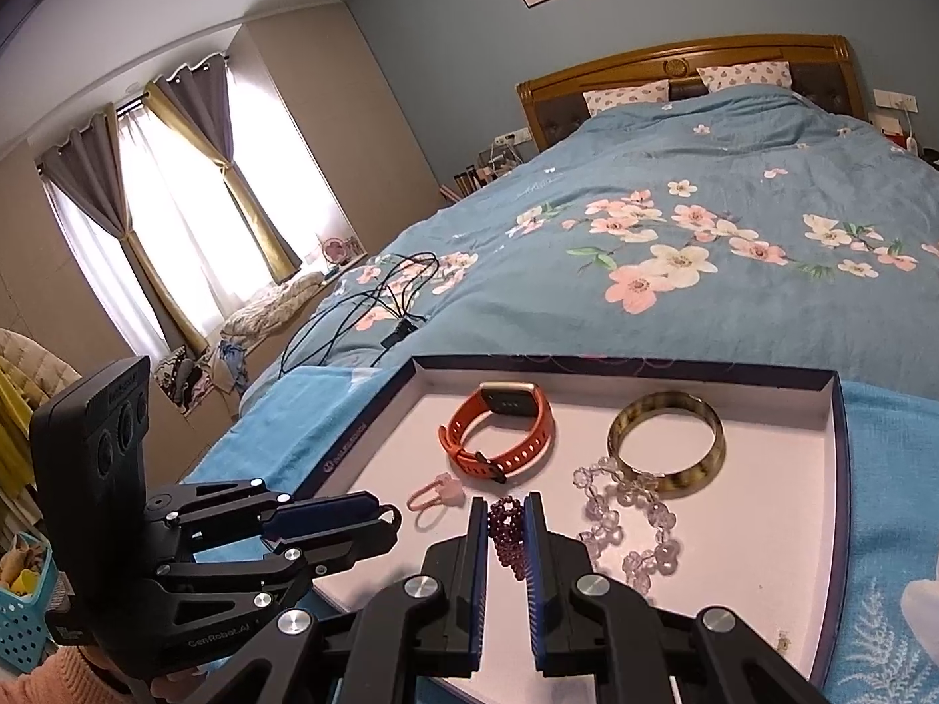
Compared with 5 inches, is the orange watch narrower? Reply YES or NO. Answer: YES
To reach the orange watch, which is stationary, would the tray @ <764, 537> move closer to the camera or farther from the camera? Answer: farther
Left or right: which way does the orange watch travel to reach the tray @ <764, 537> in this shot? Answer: right
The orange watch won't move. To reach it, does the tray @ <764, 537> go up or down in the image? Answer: up
